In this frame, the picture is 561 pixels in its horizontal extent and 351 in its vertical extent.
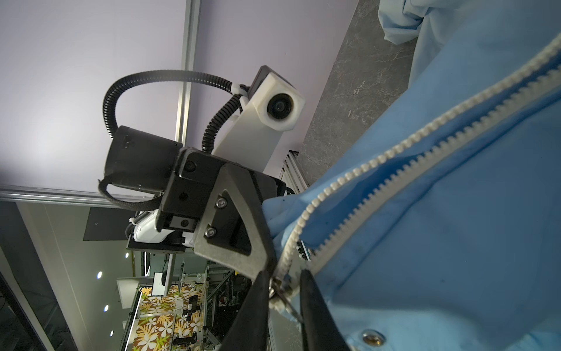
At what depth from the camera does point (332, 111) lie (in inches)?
21.19

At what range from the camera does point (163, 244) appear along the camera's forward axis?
0.411 meters

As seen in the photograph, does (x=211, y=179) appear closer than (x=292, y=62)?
Yes

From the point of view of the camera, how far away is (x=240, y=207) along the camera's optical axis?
4.79 inches

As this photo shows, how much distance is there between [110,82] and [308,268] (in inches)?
26.77

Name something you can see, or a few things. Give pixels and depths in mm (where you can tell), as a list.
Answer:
- open zipper [394,152]
- small snap [372,338]
- metal zipper slider [280,287]: 89 mm

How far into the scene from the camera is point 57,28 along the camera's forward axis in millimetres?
444

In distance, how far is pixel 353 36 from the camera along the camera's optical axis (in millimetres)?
500

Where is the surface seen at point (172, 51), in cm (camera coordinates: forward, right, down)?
(51.2, -28.9, -28.7)

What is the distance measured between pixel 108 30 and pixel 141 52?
0.070 m

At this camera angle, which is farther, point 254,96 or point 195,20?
point 195,20

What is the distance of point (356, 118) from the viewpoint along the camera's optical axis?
446 millimetres

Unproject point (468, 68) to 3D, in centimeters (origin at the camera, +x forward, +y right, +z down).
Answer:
(8.7, 8.2, -4.2)

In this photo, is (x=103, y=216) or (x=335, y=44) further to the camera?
(x=103, y=216)

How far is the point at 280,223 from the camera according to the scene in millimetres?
109

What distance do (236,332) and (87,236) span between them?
1.040m

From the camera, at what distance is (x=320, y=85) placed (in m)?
0.637

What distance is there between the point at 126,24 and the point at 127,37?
2.6cm
